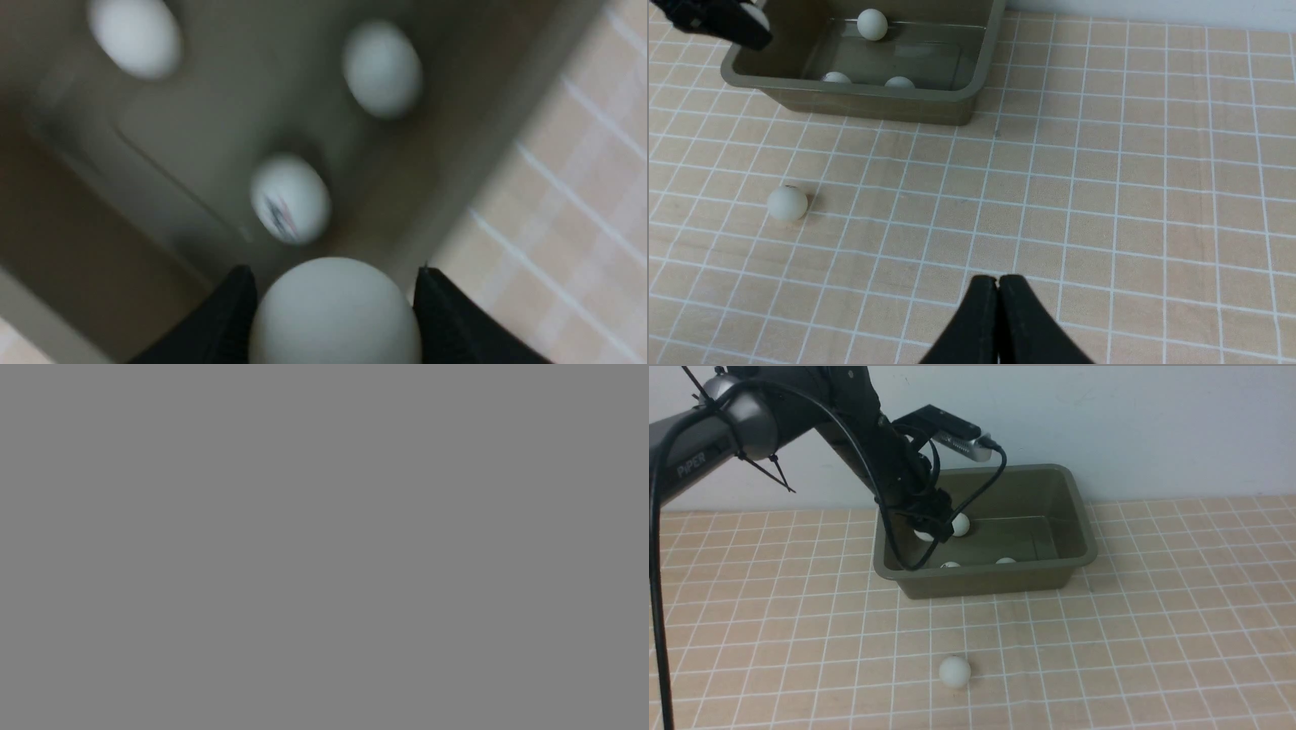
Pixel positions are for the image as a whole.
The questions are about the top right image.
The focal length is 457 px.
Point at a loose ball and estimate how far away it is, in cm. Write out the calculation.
Position in the image: (788, 203)
Opposite edges: (780, 220), (796, 187)
Span in pixels = sqrt((796 - 780)^2 + (220 - 187)^2) = 37 px
Actual span: about 4.0 cm
Distance from the camera = focal length * actual span / span in pixels = 457 * 4.0 / 37 = 49.4 cm
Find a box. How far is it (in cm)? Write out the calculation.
Position in the image: (866, 95)
Opposite edges: (722, 62), (991, 62)
Span in pixels = 991 - 722 = 269 px
Actual span: about 30.7 cm
Distance from the camera = focal length * actual span / span in pixels = 457 * 30.7 / 269 = 52.2 cm
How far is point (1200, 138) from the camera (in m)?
0.511
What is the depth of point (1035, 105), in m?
0.557
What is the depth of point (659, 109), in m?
0.621
